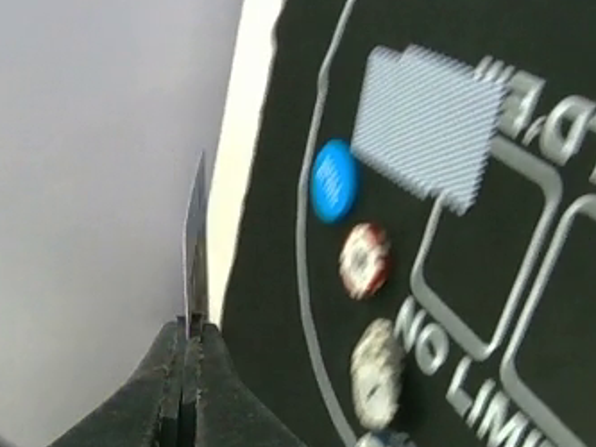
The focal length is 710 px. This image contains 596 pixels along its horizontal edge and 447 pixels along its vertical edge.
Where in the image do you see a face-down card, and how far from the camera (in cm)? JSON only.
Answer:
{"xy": [426, 129], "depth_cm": 38.6}

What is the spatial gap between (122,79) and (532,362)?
1.593 feet

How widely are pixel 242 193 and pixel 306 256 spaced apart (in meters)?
0.14

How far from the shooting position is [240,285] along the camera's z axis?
0.64m

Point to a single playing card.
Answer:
[195, 247]

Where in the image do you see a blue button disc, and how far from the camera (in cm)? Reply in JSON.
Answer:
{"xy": [333, 185], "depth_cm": 46.7}

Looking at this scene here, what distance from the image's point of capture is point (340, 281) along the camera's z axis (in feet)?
1.54

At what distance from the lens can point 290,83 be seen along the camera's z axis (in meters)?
0.54

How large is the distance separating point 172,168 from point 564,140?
49.7cm

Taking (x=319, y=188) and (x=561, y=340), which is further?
(x=319, y=188)

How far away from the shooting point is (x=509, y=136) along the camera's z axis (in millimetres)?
331

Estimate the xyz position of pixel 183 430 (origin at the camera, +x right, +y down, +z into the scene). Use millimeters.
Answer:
(-15, 27, 89)

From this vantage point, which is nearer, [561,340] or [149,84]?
[561,340]

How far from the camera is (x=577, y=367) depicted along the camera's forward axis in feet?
0.97

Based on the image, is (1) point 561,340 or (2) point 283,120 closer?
(1) point 561,340

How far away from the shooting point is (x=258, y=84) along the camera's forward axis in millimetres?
600

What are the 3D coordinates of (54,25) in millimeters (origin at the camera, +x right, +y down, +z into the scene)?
(-220, -179, 618)

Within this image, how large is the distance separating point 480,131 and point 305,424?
0.876 feet

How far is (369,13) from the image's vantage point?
0.44 meters

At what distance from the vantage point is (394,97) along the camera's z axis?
41.4cm
